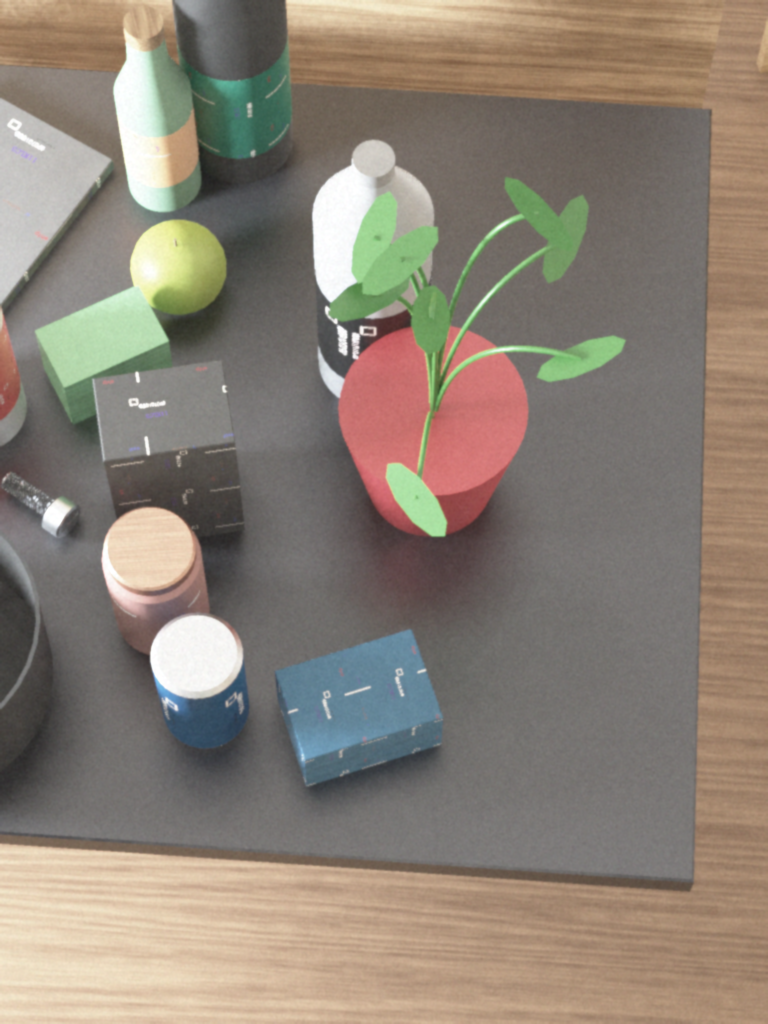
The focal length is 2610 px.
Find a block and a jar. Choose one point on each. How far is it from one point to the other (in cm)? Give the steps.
Block: at (101, 348), depth ≈ 204.1 cm
Jar: at (153, 573), depth ≈ 189.1 cm
Gap in the image plane ≈ 18.1 cm
Depth gap = 204.1 − 189.1 = 15.0 cm
Straight-line distance = √(gap in the image plane² + depth gap²) = √(18.1² + 15.0²) = 23.5 cm
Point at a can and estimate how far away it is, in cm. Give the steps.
Location: (201, 680)
Edges: (157, 686), (245, 674)
Apparent size = √((245 − 157)² + (686 − 674)²) = 89 px
Real size ≈ 6.4 cm
Distance from the camera = focal length × real size / apparent size = 2610 × 6.4 / 89 = 187.7 cm
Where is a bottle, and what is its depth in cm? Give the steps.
Location: (156, 117)
Edges: (118, 113), (192, 103)
Apparent size = √((192 − 118)² + (113 − 103)²) = 75 px
Real size ≈ 5.9 cm
Distance from the camera = focal length × real size / apparent size = 2610 × 5.9 / 75 = 205.3 cm
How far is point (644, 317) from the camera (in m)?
2.130
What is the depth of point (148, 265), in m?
2.076
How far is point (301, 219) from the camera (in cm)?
216.5
